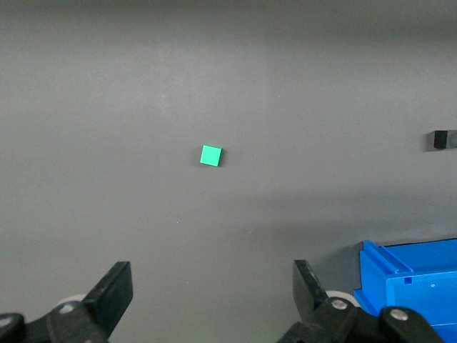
Operator: How far from the green cube at [211, 154] is the black cube at [444, 138]? Roughly is fine.
Robot: About 46 centimetres.
Operator: Range to the green cube at [211, 154]? Roughly is fine.
Robot: 54 centimetres from the camera.
Operator: Let's figure out how wide the green cube at [211, 154] is. Roughly is fine.
Robot: I'd put it at 4 centimetres.
